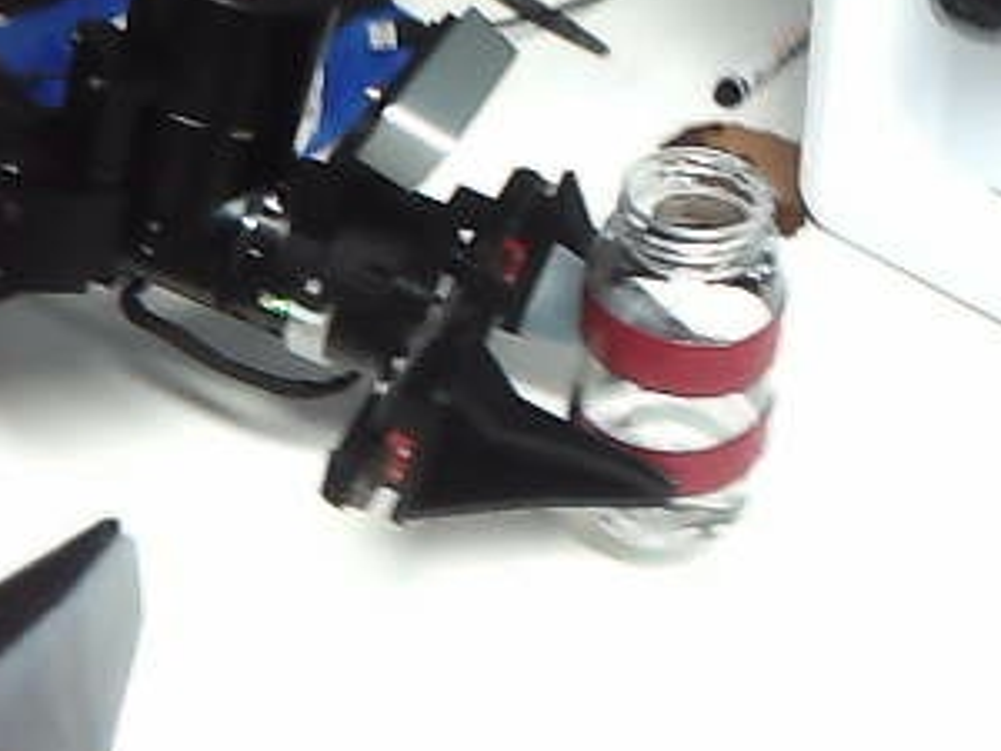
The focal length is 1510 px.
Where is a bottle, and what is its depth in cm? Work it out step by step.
Pixel: (685, 292)
Edges: (585, 341), (770, 362)
Size in pixels = √((770 - 585)² + (362 - 341)²) = 186 px
Actual size ≈ 5.9 cm
Depth = focal length · actual size / size in pixels = 1510 · 5.9 / 186 = 47.9 cm
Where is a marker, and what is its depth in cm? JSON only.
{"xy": [739, 85], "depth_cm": 76.5}
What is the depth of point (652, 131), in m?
0.75
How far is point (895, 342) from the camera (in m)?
0.62
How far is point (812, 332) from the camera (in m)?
0.63
